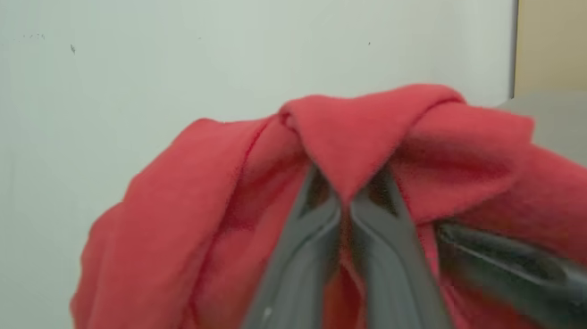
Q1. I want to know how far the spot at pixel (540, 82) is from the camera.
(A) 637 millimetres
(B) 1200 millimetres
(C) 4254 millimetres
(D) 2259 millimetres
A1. (B) 1200 millimetres

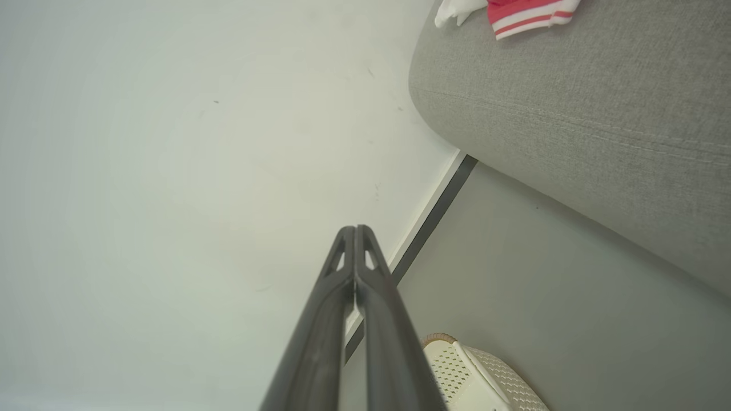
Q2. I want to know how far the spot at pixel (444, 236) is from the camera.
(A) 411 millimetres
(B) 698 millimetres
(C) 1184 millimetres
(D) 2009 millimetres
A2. (B) 698 millimetres

